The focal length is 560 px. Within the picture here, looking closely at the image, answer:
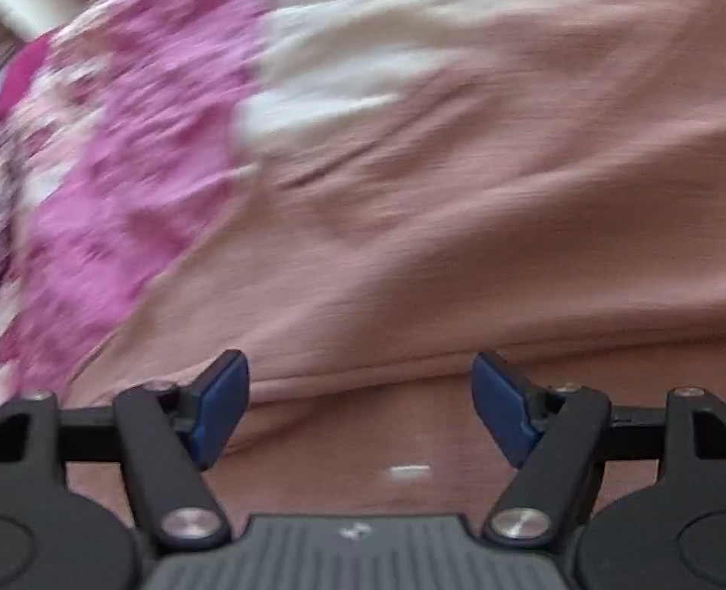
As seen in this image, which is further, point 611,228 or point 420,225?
point 420,225

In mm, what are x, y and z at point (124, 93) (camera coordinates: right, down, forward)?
(-385, -315, 807)

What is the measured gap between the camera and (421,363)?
19.7 centimetres

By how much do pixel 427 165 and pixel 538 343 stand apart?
0.12 m

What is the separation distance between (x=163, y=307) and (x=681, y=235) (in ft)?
1.06

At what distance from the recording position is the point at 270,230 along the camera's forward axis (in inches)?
13.00

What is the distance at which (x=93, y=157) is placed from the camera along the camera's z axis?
2.433ft

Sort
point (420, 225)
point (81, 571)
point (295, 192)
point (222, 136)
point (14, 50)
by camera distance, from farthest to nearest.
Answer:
point (14, 50)
point (222, 136)
point (295, 192)
point (420, 225)
point (81, 571)

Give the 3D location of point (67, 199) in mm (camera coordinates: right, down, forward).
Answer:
(-400, -120, 680)

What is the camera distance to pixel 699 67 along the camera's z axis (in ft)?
0.58

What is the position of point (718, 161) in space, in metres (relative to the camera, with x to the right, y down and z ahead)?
(0.113, -0.039, 0.149)

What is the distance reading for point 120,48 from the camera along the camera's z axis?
90.1cm

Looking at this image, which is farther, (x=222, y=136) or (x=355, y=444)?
(x=222, y=136)

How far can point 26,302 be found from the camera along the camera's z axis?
59.8 centimetres

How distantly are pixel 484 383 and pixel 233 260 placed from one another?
0.25m

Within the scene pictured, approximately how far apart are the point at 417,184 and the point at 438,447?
129 mm

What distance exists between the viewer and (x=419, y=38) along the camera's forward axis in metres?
0.33

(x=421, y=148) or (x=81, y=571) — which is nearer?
(x=81, y=571)

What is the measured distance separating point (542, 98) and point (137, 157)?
19.83 inches

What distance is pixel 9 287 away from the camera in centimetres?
76.7

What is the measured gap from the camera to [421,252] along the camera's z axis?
211mm

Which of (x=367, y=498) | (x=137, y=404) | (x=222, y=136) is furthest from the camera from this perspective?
(x=222, y=136)

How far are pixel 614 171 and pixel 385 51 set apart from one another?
0.733ft
